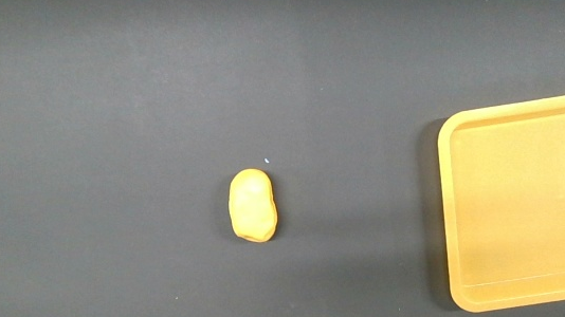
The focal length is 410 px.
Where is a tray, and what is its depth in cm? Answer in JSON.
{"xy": [518, 162], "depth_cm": 53.3}
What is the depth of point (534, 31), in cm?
51.0
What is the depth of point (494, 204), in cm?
54.1
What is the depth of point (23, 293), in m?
0.57
